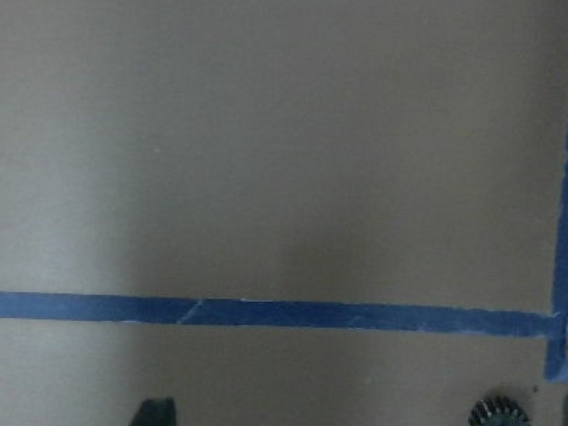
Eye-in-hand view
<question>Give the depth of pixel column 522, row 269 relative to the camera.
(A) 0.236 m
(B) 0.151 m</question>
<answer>A</answer>
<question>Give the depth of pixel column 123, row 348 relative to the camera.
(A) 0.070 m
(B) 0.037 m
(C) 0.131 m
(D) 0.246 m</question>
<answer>D</answer>
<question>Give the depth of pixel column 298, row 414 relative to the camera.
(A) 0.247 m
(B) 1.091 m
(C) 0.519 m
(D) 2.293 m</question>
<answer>A</answer>
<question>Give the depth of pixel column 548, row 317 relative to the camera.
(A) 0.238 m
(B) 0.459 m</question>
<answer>A</answer>
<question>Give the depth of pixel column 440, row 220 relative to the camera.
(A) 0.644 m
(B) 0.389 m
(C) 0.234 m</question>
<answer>C</answer>
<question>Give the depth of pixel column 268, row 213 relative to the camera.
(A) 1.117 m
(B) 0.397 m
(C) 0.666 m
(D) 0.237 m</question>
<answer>D</answer>
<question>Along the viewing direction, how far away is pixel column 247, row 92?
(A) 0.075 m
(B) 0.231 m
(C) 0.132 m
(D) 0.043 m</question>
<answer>B</answer>
